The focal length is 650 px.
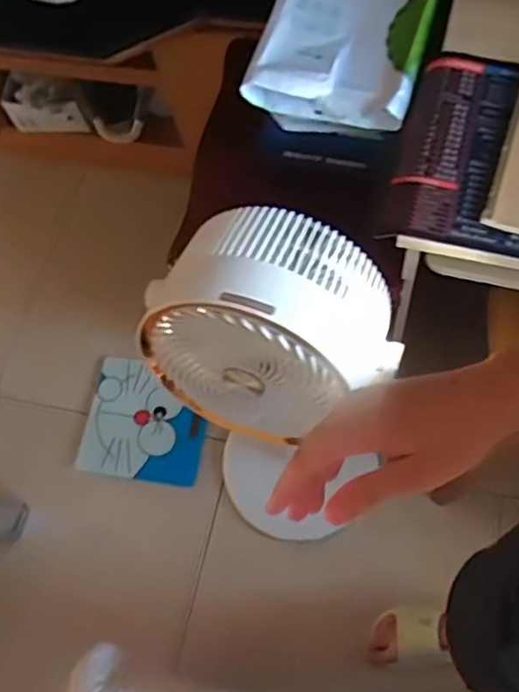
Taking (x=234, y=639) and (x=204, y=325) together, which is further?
(x=234, y=639)

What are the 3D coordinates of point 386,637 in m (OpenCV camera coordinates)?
(0.244, 0.559, 1.237)

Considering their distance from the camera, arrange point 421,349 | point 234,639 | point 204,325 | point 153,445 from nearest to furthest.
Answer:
point 204,325
point 421,349
point 234,639
point 153,445

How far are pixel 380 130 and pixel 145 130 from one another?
33.19 inches

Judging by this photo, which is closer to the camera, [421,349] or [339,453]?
[339,453]

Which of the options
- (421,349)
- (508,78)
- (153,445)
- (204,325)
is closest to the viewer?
(204,325)

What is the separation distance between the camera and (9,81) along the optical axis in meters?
1.519

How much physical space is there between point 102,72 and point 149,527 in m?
0.980

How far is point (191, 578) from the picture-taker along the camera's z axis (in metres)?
1.400

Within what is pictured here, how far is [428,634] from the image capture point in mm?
1208

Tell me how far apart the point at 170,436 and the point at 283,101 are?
803mm

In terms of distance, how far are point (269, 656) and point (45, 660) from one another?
1.516ft

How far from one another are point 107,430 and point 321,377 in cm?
87.7

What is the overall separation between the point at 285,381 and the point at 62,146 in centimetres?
115.6

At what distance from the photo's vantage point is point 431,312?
110.6cm

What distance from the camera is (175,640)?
4.355ft

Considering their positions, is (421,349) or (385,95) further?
(421,349)

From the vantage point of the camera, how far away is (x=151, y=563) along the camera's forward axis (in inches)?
55.29

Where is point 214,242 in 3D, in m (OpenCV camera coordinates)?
(-0.053, -0.124, 0.783)

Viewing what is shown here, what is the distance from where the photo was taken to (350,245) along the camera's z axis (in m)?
0.746

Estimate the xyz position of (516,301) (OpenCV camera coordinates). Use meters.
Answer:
(0.355, -0.061, 0.885)

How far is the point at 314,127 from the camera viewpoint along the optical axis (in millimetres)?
930

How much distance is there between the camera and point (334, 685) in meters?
1.228
